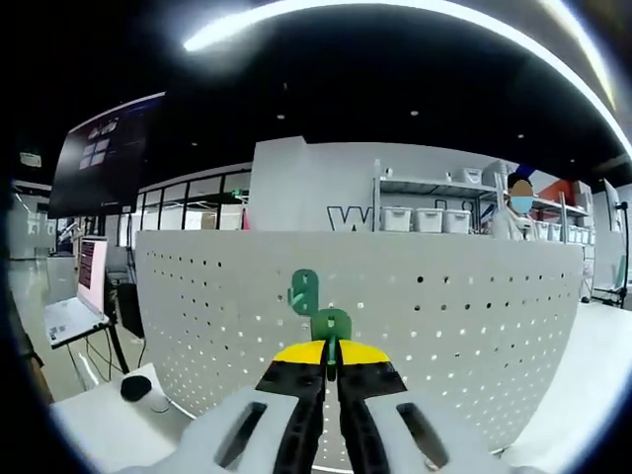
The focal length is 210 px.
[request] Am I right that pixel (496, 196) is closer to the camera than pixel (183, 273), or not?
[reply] no
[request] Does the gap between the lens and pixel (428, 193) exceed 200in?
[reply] no
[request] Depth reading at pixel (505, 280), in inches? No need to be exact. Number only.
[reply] 6
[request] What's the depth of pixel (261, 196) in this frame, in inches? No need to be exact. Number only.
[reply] 107
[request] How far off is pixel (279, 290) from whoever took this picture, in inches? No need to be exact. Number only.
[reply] 8
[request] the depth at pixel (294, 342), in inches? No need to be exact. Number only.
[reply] 7
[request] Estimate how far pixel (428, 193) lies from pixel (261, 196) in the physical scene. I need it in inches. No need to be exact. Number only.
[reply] 87
